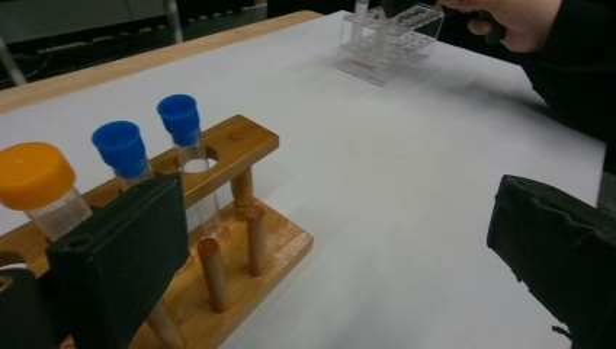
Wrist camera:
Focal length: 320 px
I'm wondering how far point (268, 54) is from the wooden rack near (240, 146).
Just about 34.5 cm.
Point (557, 249) — depth?
Point (557, 249) sits about 6.6 cm away.
Give the depth of the wooden rack near (240, 146) relative to the camera.
About 17.5 cm.
Between point (231, 277) and point (86, 41), which is nearer the lens?
Point (231, 277) is the nearer one.
Which of point (546, 170) or point (525, 320) is the shorter distance from the camera?
Point (525, 320) is closer.
What's the range from the camera to point (268, 54)?
47.6 cm.
Where along the depth axis is point (560, 304), counting from the camera?
I'd say 6.7 cm.
Length of the straight line joining point (557, 249) and point (86, 41)?
Estimated: 229.2 cm.
